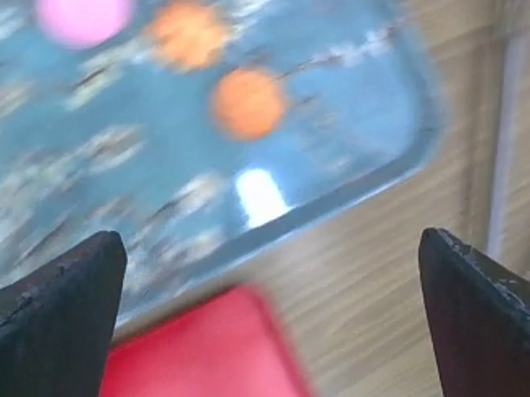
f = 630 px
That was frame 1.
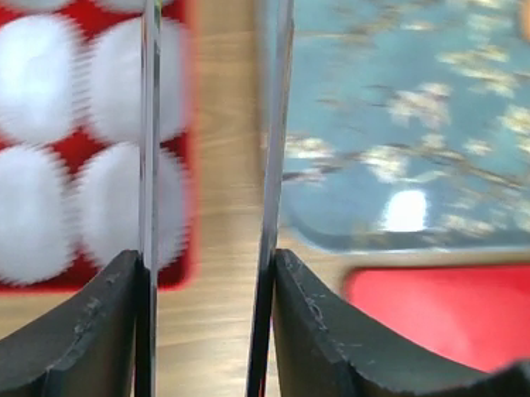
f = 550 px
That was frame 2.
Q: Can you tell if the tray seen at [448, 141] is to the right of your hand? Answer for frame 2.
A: Yes
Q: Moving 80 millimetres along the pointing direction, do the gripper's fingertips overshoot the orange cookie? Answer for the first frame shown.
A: No
